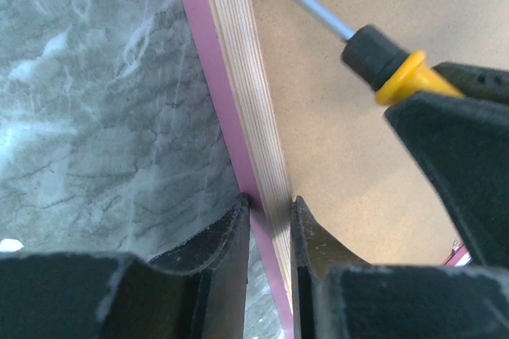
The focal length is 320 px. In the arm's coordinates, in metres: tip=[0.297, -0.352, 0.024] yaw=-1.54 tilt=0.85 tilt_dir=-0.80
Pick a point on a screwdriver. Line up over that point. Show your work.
Screwdriver: at (394, 71)
Spot straight below the gripper: (272, 201)
Gap right in the image ~ 0.004 m
Gap up in the image ~ 0.061 m
Image right, in the arm's axes = (cos(yaw), sin(yaw)) = (cos(-1.54), sin(-1.54)) = (0.031, -1.000)
Image up, in the arm's axes = (-sin(yaw), cos(yaw)) = (1.000, 0.031)
Move = gap right * image right + gap up * image up = 0.004 * (0.031, -1.000) + 0.061 * (1.000, 0.031) = (0.061, -0.002) m
Goal = tip + move = (0.297, -0.352) + (0.061, -0.002) = (0.358, -0.354) m
Length of the move = sqrt(0.061**2 + (-0.002)**2) = 0.061 m
Lined up to begin with (within 0.02 m)? 0.061 >= 0.02, so no
